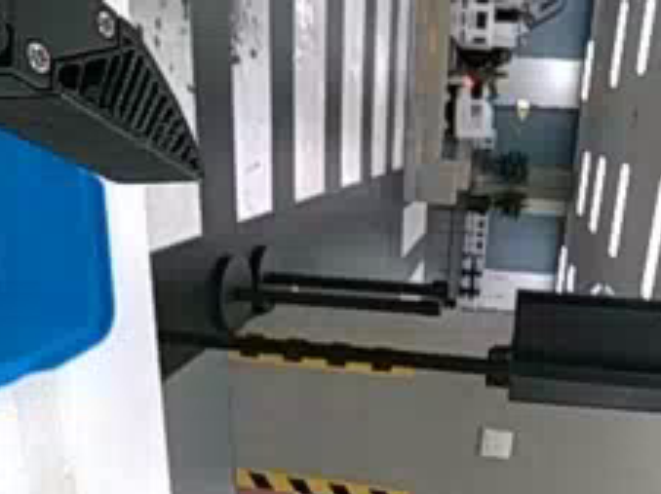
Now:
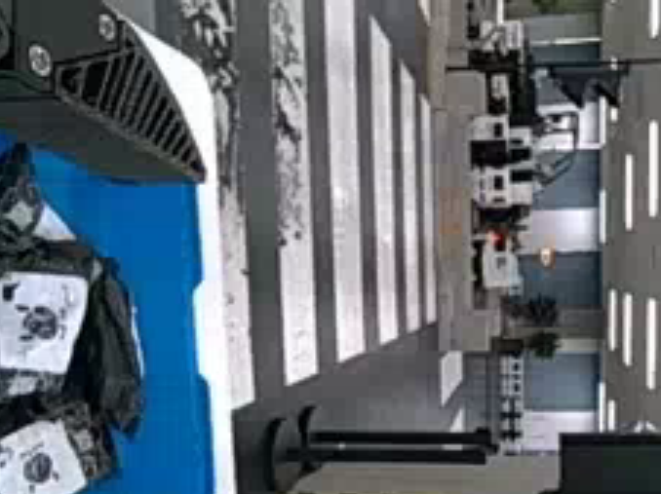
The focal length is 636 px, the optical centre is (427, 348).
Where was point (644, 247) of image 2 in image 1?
[627, 107]
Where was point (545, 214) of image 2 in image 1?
[527, 62]
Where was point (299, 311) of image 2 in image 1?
[253, 141]
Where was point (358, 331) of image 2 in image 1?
[318, 170]
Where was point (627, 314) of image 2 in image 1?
[599, 177]
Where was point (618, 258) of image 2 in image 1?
[597, 118]
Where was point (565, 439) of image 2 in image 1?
[523, 297]
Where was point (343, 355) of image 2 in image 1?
[300, 194]
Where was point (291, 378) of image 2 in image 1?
[242, 214]
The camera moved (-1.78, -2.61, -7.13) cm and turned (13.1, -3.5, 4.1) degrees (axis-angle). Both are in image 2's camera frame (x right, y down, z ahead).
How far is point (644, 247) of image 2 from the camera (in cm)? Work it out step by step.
Same point in image 1: (627, 107)
Lens distortion: small
Corrected for the turn = (627, 107) rotated by (-13.1, 3.5, -4.1) degrees = (645, 245)
Parallax in y = 245 - 247 = -2 px, too small to triangulate
Estimated depth ≈ 875.6 cm
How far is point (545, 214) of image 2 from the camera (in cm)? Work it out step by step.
Same point in image 1: (527, 62)
Lens distortion: small
Corrected for the turn = (527, 62) rotated by (-13.1, 3.5, -4.1) degrees = (544, 214)
Parallax in x = 544 - 545 = -1 px, too small to triangulate
Estimated depth ≈ 1062.0 cm
